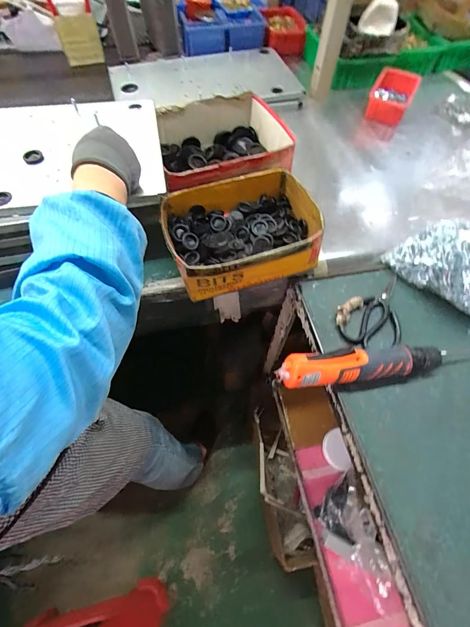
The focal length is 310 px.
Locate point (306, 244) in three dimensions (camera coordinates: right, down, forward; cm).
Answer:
(10.7, -10.4, 47.2)

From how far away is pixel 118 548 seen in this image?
37.62 inches

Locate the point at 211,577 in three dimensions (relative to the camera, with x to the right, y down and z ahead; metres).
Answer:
(-0.070, 0.779, 0.928)

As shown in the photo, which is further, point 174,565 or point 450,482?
point 174,565

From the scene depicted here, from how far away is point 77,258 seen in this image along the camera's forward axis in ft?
0.882

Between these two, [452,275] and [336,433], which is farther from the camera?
[336,433]

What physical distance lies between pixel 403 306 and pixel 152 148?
509mm

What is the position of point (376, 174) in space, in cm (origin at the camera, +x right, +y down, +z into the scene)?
(31.8, -31.1, 70.6)

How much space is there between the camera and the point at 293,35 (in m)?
0.949

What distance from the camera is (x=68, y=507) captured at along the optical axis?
0.412m

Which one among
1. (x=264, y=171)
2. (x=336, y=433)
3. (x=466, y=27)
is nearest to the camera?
(x=264, y=171)

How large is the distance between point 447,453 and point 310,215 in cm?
40.8

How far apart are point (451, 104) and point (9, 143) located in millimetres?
1127

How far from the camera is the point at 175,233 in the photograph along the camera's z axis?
523 millimetres

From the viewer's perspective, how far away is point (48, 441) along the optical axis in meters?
0.200

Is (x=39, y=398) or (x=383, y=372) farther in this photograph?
(x=383, y=372)

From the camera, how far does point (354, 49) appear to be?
0.884m

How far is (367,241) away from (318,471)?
1.800ft

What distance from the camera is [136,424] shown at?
616 mm

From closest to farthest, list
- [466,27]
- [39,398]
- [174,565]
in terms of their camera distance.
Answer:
[39,398] → [174,565] → [466,27]

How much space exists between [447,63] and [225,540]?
1.666 m

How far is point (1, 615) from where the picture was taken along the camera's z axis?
907 millimetres

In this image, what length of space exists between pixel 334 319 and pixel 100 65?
3.029ft
